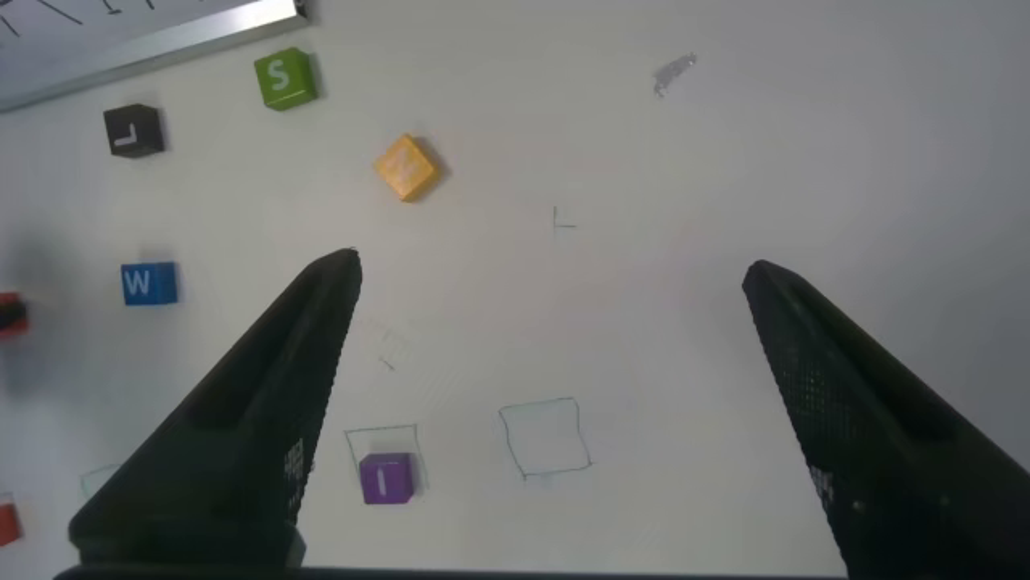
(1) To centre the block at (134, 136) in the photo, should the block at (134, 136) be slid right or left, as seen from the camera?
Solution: right
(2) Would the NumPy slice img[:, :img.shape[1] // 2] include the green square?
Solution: yes
